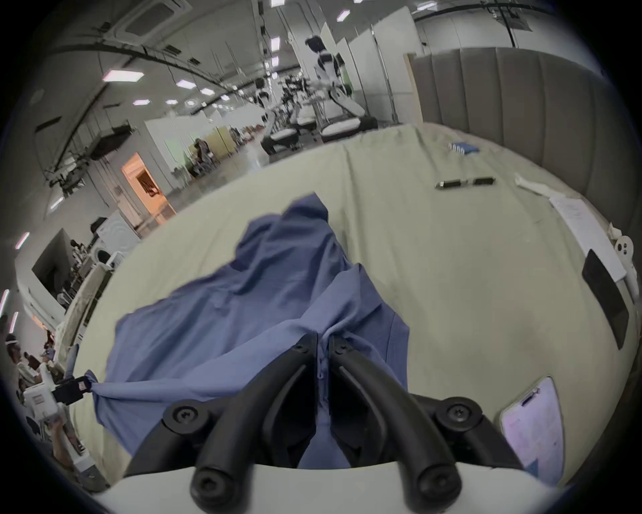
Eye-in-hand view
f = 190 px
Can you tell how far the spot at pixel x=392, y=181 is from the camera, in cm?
It's 34.7 centimeters away.
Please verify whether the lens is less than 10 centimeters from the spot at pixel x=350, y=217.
Nope
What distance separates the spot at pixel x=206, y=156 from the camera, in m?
I'd say 5.075 meters.
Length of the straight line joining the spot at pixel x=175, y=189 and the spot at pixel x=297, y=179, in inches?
Roughly 292.8 inches.
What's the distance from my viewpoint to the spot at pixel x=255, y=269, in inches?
9.6 inches from the camera.
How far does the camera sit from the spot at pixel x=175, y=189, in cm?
I'd say 530.3 centimeters.
